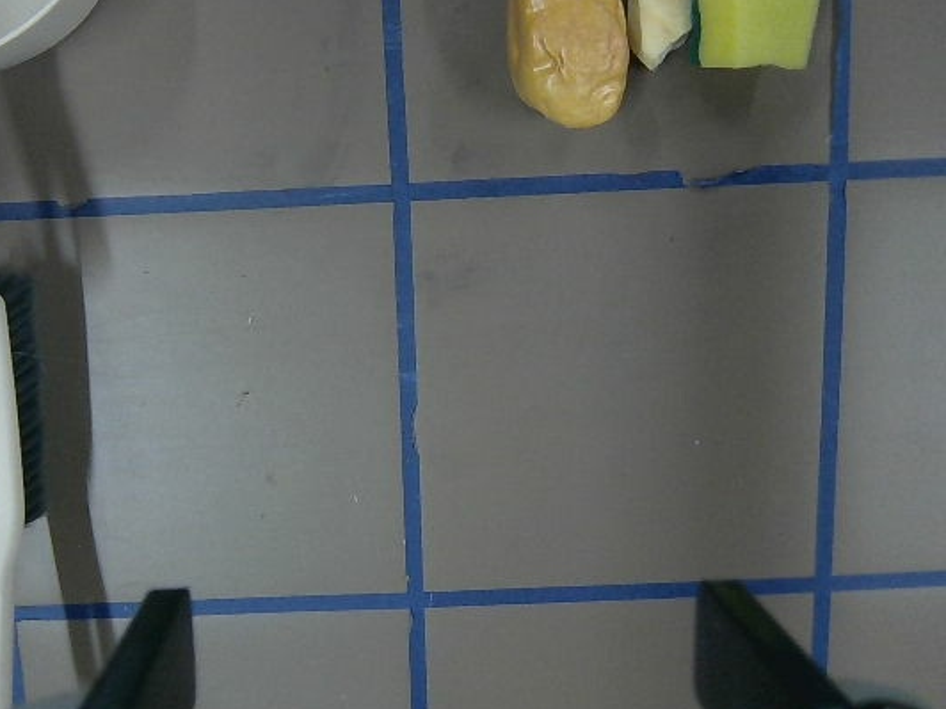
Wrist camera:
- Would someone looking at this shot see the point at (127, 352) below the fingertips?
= no
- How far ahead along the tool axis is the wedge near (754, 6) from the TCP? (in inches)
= 9.8
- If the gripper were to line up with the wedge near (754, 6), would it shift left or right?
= right
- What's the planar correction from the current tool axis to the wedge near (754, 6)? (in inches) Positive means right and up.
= 6.4, 6.9
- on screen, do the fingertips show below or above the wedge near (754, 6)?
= below
